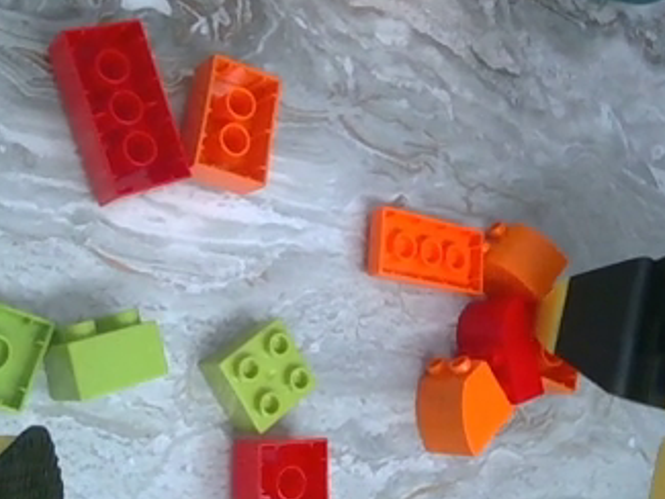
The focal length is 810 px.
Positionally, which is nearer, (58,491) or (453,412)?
(58,491)

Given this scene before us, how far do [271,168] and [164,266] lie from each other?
6.6cm

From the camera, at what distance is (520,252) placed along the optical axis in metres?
0.396

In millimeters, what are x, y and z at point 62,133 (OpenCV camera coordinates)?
(-101, -44, 299)

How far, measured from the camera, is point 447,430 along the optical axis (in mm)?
362

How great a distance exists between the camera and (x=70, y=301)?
0.294 meters

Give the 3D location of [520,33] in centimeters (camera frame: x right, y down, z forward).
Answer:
(11.0, -12.6, 46.0)

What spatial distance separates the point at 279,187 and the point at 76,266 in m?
0.095

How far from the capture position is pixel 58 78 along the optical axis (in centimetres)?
29.4

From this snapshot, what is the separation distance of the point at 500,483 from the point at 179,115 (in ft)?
0.770

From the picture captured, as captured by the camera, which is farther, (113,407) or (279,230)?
(279,230)

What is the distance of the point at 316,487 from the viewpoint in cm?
31.6

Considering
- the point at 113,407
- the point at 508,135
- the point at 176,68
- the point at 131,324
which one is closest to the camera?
the point at 131,324

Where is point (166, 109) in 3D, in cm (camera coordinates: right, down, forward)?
(-6.2, -5.3, 29.9)

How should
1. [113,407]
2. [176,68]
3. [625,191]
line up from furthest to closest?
[625,191] > [176,68] > [113,407]

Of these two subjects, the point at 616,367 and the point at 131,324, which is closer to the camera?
the point at 131,324

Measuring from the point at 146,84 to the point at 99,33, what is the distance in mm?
25

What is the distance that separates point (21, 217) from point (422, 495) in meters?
0.213

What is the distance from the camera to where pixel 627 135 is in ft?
1.655

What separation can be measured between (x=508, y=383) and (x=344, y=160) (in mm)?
127

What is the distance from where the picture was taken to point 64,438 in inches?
11.29

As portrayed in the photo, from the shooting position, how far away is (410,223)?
0.377 metres

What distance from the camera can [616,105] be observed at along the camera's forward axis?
1.651 ft
